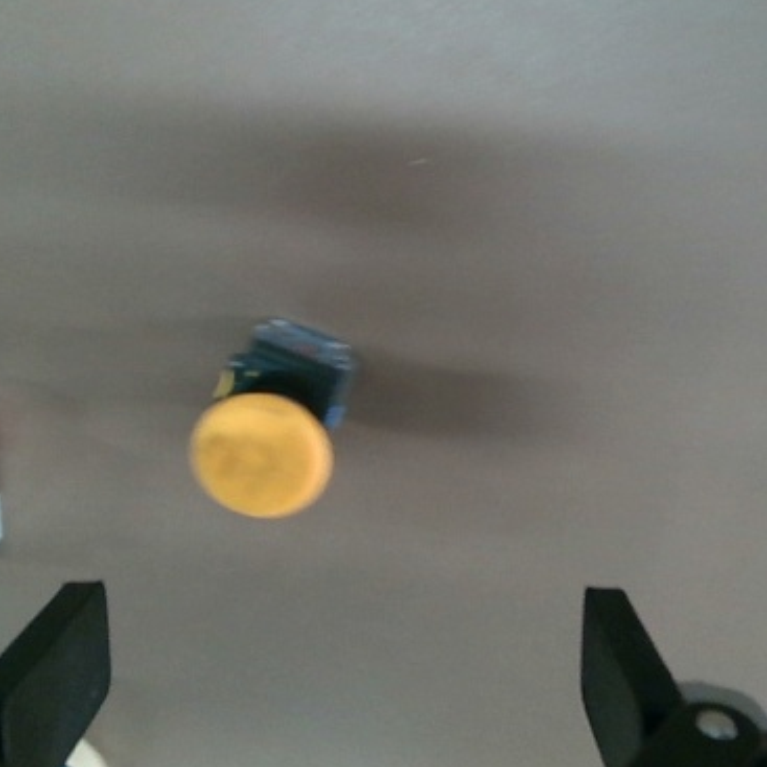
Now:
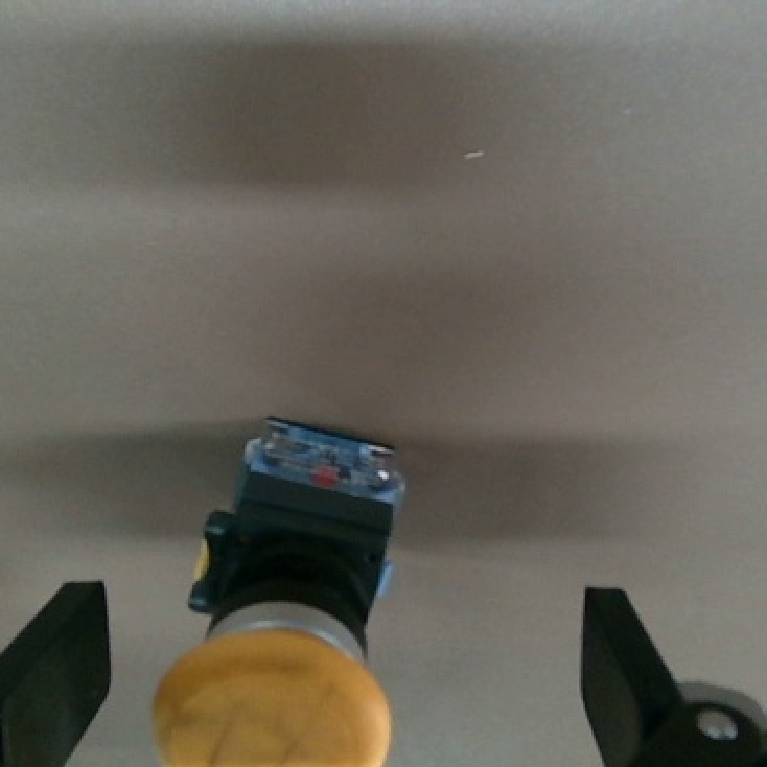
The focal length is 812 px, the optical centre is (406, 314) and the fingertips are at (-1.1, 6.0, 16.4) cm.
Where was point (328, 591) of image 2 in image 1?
[301, 398]
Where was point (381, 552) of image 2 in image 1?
[336, 396]
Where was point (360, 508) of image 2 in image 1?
[326, 370]
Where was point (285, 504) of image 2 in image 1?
[277, 359]
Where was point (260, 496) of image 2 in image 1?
[261, 351]
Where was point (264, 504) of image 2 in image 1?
[263, 356]
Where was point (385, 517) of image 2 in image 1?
[342, 377]
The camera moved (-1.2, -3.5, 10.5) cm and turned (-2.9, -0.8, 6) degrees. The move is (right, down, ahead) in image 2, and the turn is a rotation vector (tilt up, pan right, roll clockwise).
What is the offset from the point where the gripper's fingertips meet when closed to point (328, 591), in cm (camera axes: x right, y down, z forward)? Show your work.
Match in image 1: (301, 398)
Lens distortion: small
Without the rotation = (301, 398) rotated by (2.9, 0.8, -6) degrees = (320, 366)
Disparity in y = 366 - 591 = -225 px
Pixels from centre = 366 - 314 = 52 px
Depth = (focal length × move down - pixels from centre × move ahead) / disparity = (812 × (-3.5) - 52 × 10.5) / (-225) = (-2842 - 546) / (-225) = -3388 / (-225) = 15.1 cm
Right of the camera = (x - centre x) × depth / focal length = (328 - 406) × 15.1 / 812 = -1.5 cm
Down from the camera = (y - centre y) × depth / focal length = (591 - 314) × 15.1 / 812 = 5.2 cm
Offset = (right, down, depth) - fingertips = (-1.5, 5.2, 15.1) - (-1.1, 6.0, 16.4) = (-0.4, -0.8, -1.3) cm
Would closing now pinch that exact spot? yes
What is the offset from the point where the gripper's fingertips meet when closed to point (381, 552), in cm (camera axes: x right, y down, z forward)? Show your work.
Match in image 1: (336, 396)
Lens distortion: small
Without the rotation = (336, 396) rotated by (2.9, 0.8, -6) degrees = (354, 361)
Disparity in y = 361 - 552 = -191 px
Pixels from centre = 361 - 314 = 47 px
Depth = (focal length × move down - pixels from centre × move ahead) / disparity = (812 × (-3.5) - 47 × 10.5) / (-191) = (-2842 - 493.5) / (-191) = -3335.5 / (-191) = 17.5 cm
Right of the camera = (x - centre x) × depth / focal length = (381 - 406) × 17.5 / 812 = -0.5 cm
Down from the camera = (y - centre y) × depth / focal length = (552 - 314) × 17.5 / 812 = 5.1 cm
Offset = (right, down, depth) - fingertips = (-0.5, 5.1, 17.5) - (-1.1, 6.0, 16.4) = (0.6, -0.9, 1.1) cm
Would closing now pinch that exact spot? maybe
